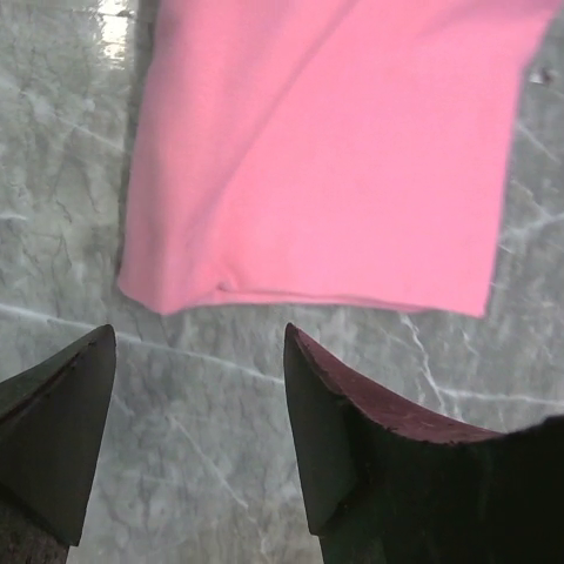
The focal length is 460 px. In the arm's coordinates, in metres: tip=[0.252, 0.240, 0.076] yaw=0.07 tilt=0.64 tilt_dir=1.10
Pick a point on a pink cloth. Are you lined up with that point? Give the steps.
Pink cloth: pixel (320, 152)
Spot straight below the gripper: (167, 298)
Offset right in the picture ≈ 0.075 m
Offset up in the picture ≈ 0.053 m
Picture right, in the arm's axes = (cos(yaw), sin(yaw)) = (cos(0.07), sin(0.07)) = (0.998, 0.070)
Picture up, in the arm's axes = (-sin(yaw), cos(yaw)) = (-0.070, 0.998)
Move = offset right × picture right + offset up × picture up = 0.075 × (0.998, 0.070) + 0.053 × (-0.070, 0.998) = (0.071, 0.058) m
Goal = tip + move = (0.252, 0.240) + (0.071, 0.058) = (0.323, 0.298) m
Length of the move = √(0.071² + 0.058²) = 0.092 m
Lined up (within 0.02 m)? 0.092 ≥ 0.02, so no
